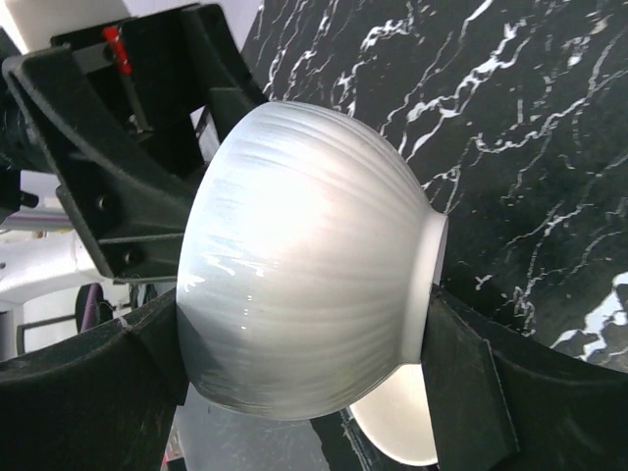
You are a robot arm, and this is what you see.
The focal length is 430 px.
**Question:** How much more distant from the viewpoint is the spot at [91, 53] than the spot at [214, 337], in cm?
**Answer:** about 6.6 cm

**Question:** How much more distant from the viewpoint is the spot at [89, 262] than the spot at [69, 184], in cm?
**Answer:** about 25.6 cm

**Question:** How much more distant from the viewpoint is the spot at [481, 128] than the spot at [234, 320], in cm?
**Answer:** about 21.3 cm

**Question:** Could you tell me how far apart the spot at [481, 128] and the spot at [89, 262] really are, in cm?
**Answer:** about 38.3 cm

